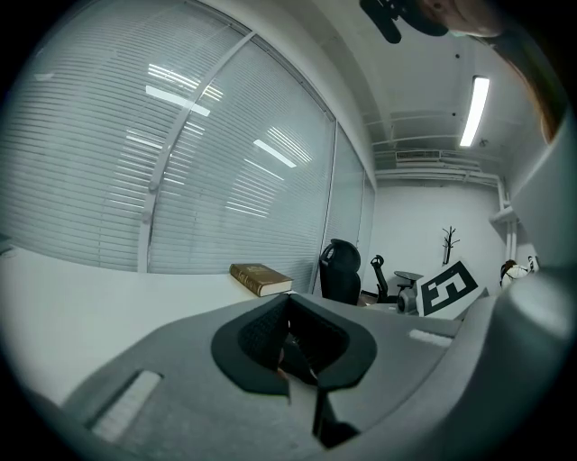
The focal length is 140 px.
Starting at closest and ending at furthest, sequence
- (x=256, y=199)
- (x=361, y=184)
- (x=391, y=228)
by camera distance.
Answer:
(x=256, y=199), (x=361, y=184), (x=391, y=228)

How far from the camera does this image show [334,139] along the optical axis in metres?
1.185

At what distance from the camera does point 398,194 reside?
2.777 m

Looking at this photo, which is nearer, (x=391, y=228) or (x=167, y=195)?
(x=167, y=195)

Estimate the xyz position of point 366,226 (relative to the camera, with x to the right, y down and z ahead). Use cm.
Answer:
(152.3, -4.9, 246.0)

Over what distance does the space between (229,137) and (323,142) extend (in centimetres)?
86.3

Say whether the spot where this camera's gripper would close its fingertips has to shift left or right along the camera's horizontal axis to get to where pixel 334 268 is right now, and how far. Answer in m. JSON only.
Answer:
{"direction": "right", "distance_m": 0.260}

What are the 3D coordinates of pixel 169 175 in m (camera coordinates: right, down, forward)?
(-0.418, -0.190, 0.370)

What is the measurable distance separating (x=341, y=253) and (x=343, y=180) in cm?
95.1

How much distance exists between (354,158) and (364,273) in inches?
101.67

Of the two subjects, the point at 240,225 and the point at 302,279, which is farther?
the point at 302,279

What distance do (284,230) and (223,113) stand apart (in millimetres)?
686

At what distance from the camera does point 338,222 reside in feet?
4.528

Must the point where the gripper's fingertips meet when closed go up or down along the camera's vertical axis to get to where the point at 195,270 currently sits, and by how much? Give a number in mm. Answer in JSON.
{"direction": "down", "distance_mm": 112}

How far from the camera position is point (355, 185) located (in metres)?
1.747

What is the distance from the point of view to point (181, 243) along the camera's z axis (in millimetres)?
425

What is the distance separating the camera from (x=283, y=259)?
2.768 feet

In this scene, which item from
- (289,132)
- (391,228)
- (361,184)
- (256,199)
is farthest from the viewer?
(391,228)

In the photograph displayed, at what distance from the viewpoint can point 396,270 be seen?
254.3cm

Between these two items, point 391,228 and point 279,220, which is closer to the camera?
point 279,220

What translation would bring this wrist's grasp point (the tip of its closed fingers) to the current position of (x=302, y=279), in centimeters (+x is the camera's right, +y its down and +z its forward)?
(9.9, 34.8, 92.2)

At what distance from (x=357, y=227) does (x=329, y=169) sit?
117.0cm

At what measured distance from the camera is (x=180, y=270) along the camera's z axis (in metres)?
0.423

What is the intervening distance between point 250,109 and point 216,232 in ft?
2.094

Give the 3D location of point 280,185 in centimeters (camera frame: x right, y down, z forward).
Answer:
(-4.6, -24.9, 76.2)

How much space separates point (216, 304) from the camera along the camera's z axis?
0.311 m

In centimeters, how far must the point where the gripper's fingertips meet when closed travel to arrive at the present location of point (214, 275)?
50.1
